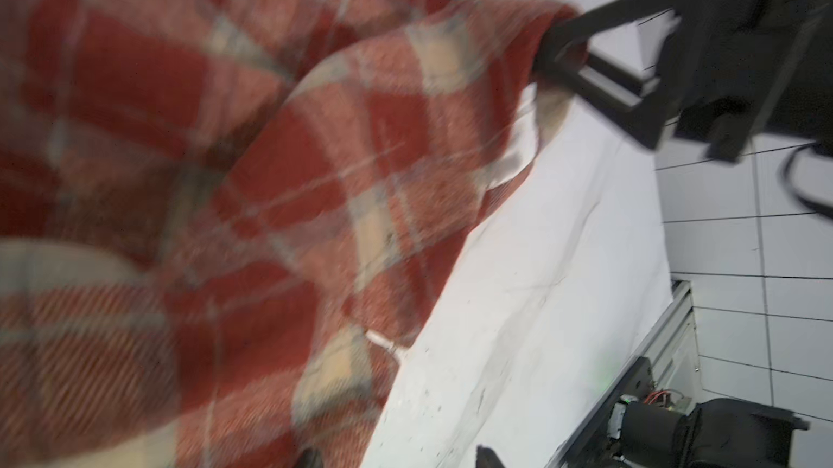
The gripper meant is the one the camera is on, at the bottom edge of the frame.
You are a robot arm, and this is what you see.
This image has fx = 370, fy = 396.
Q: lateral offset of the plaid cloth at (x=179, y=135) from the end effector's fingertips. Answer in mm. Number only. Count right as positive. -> -89
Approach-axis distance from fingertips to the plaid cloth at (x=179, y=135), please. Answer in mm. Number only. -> 99
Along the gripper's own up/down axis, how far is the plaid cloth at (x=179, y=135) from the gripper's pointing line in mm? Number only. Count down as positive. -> -61
